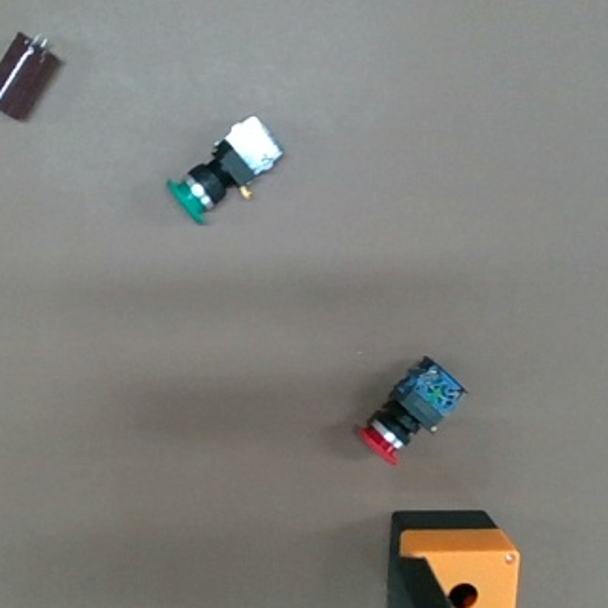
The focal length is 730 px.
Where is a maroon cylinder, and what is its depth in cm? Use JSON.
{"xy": [29, 66], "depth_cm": 48.1}
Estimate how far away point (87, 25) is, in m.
0.499
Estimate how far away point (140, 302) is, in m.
0.537
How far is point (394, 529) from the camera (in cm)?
57.3
